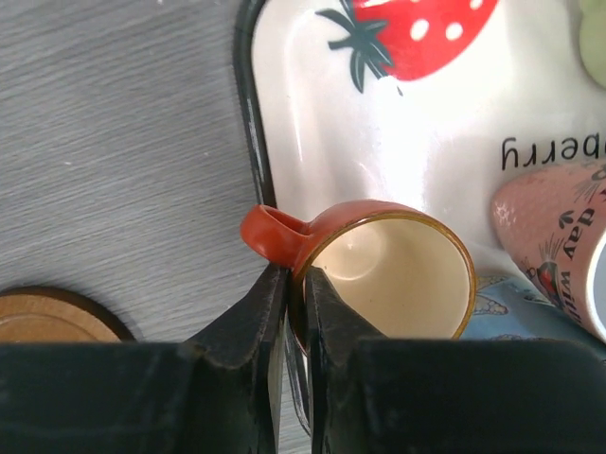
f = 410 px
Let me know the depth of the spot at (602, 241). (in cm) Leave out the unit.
12.7
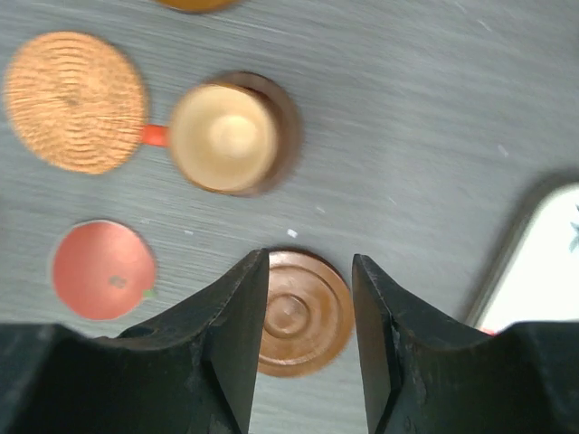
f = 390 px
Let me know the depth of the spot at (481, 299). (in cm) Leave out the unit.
31.2
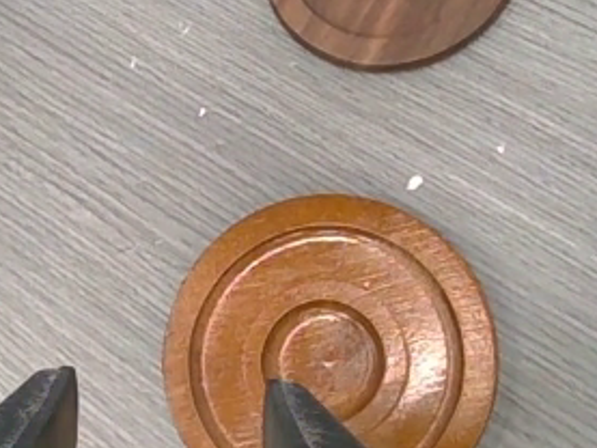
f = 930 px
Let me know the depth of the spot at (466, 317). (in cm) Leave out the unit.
29.9
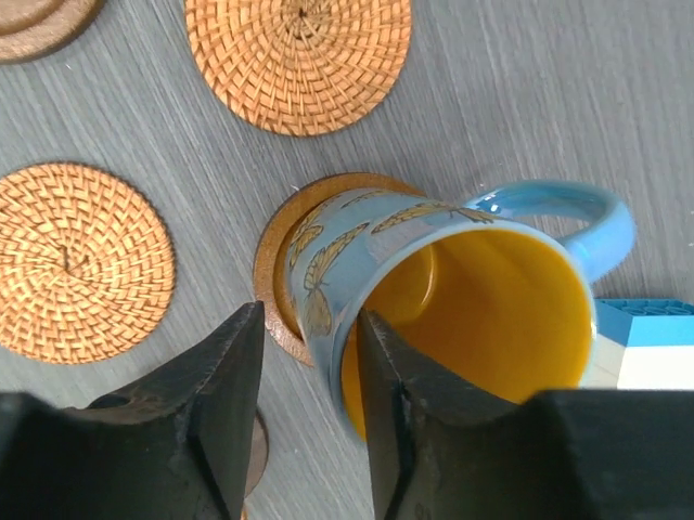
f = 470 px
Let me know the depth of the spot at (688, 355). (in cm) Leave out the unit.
28.9
